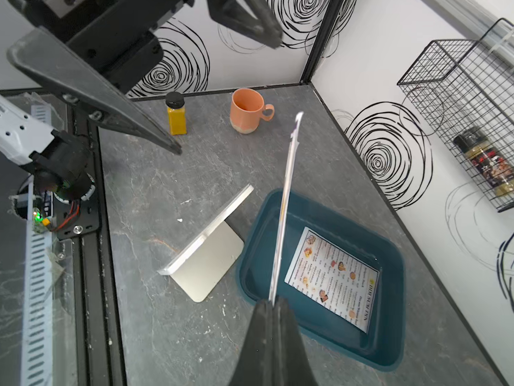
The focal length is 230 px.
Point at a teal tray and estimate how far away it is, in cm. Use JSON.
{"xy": [376, 347], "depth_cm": 48.6}
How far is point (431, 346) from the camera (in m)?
0.529
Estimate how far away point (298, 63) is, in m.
0.894
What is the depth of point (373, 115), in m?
0.750
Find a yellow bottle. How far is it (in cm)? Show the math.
Position in the image: (174, 97)
Endpoints: (173, 91), (179, 134)
Size in pixels = √((179 − 173)² + (134 − 91)²) = 43 px
True size ≈ 10.5 cm
Depth = focal length × true size / size in pixels = 230 × 10.5 / 43 = 56.2 cm
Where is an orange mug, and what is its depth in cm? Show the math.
Position in the image: (255, 106)
Endpoints: (233, 126), (261, 95)
Size in pixels = √((261 − 233)² + (126 − 95)²) = 42 px
True size ≈ 11.6 cm
Depth = focal length × true size / size in pixels = 230 × 11.6 / 42 = 63.5 cm
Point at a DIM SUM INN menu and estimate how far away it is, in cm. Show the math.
Position in the image: (327, 274)
Endpoints: (294, 254), (373, 303)
Size in pixels = √((373 − 294)² + (303 − 254)²) = 93 px
True size ≈ 20.6 cm
Depth = focal length × true size / size in pixels = 230 × 20.6 / 93 = 50.9 cm
